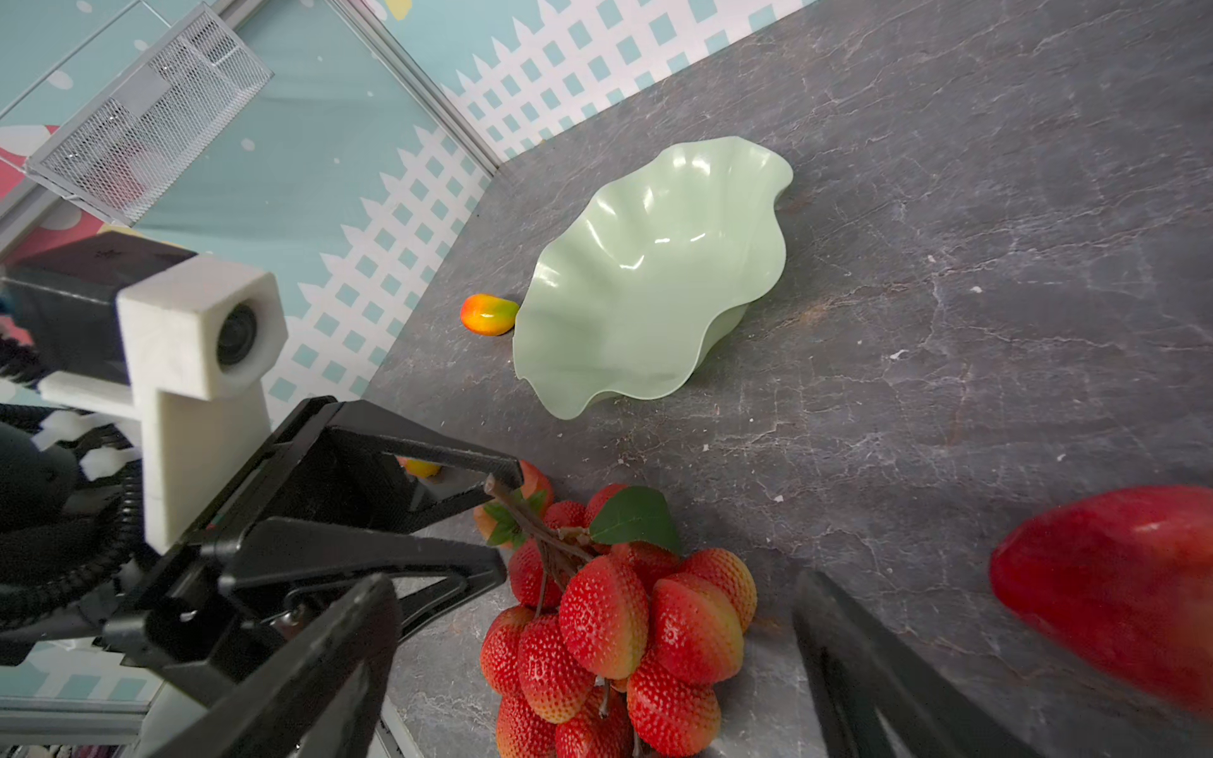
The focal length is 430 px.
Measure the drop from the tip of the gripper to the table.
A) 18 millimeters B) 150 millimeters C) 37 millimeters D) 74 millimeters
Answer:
B
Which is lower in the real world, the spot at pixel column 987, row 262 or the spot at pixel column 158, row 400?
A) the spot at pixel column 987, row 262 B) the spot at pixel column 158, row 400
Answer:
A
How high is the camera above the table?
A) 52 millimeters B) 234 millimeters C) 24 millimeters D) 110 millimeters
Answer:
B
